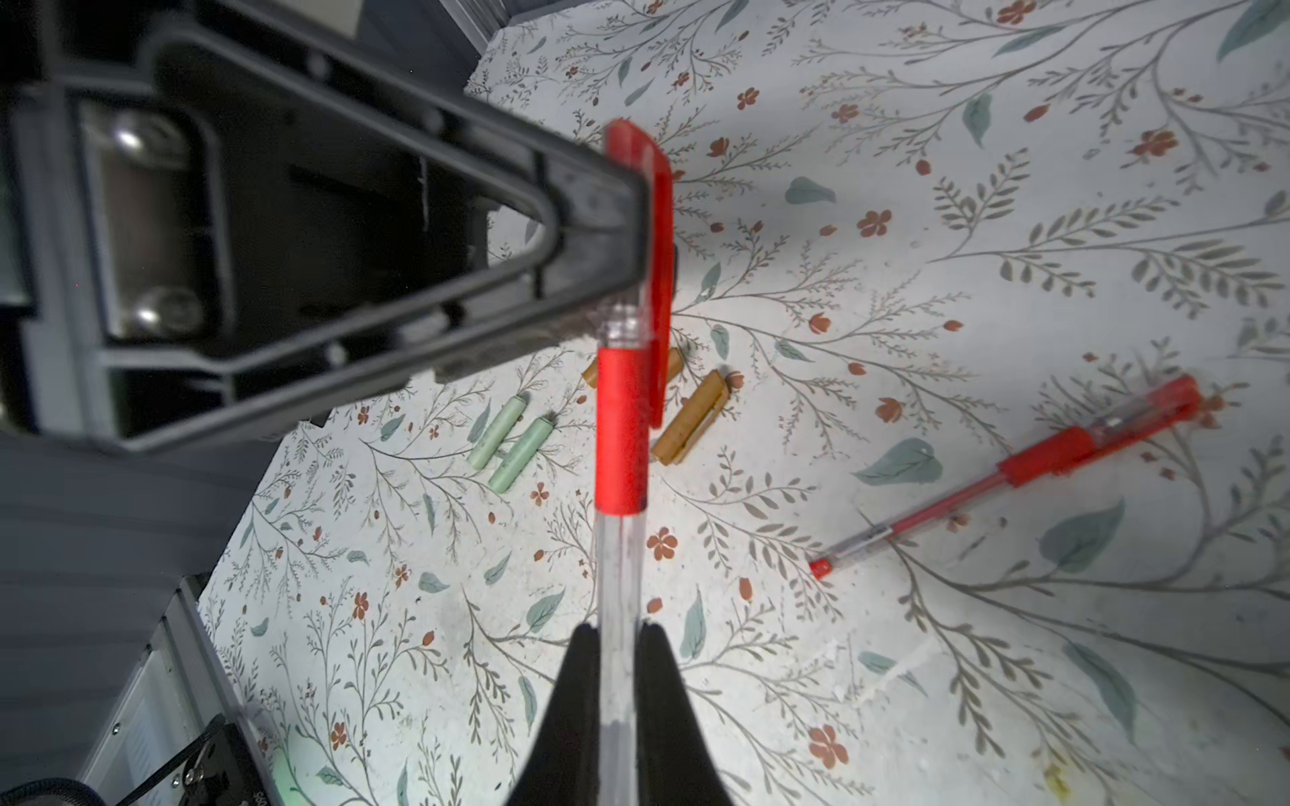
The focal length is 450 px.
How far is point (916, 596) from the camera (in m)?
0.184
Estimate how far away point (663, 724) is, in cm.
6.7
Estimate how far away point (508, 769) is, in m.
0.244
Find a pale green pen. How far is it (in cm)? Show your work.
Location: (512, 410)
Edge pixels: (471, 468), (520, 397)
Apparent size = sqrt((520 - 471)^2 + (468 - 397)^2) = 86 px
Actual size ≈ 5.8 cm
Distance from the camera = focal length * actual size / apparent size = 450 * 5.8 / 86 = 30.3 cm
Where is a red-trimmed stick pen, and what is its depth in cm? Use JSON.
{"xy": [1157, 410], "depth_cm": 16.8}
